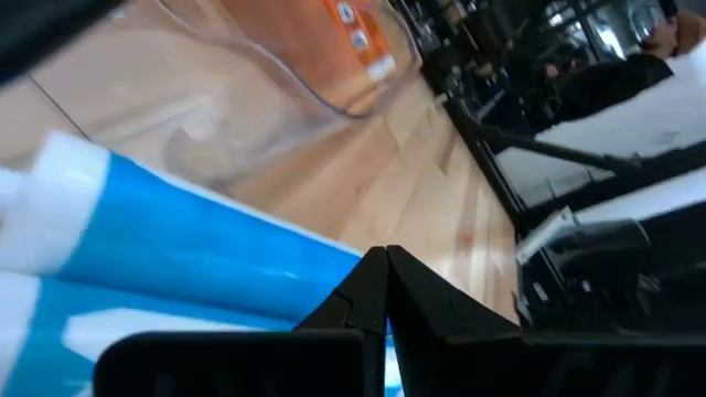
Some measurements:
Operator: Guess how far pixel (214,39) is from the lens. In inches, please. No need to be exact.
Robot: Around 10 in.
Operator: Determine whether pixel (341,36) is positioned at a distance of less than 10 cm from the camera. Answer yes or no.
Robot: No
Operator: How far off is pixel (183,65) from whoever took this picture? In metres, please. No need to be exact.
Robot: Looks like 0.22 m.
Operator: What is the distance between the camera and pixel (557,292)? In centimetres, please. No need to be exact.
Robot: Maybe 85 cm.
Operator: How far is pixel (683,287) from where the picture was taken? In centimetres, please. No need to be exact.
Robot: Around 89 cm.
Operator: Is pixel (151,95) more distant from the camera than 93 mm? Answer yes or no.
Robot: Yes
